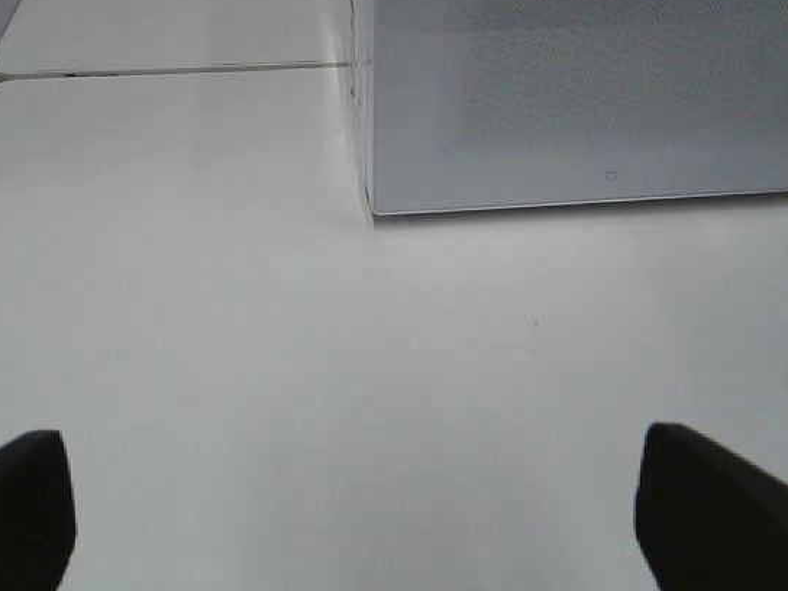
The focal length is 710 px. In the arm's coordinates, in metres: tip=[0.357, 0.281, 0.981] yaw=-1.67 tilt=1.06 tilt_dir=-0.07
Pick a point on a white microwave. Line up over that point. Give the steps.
White microwave: pixel (504, 93)
Going straight down, the gripper lands: below the image
Error right in the image ≈ 0.087 m
Error up in the image ≈ 0.334 m
Image right, in the arm's axes = (cos(yaw), sin(yaw)) = (cos(-1.67), sin(-1.67)) = (-0.099, -0.995)
Image up, in the arm's axes = (-sin(yaw), cos(yaw)) = (0.995, -0.099)
Move = error right × image right + error up × image up = 0.087 × (-0.099, -0.995) + 0.334 × (0.995, -0.099) = (0.324, -0.120) m
Target = tip + move = (0.357, 0.281) + (0.324, -0.120) = (0.681, 0.161) m
Length of the move = √(0.324² + (-0.120)²) = 0.346 m
Lined up already (within 0.02 m)? 0.346 ≥ 0.02, so no
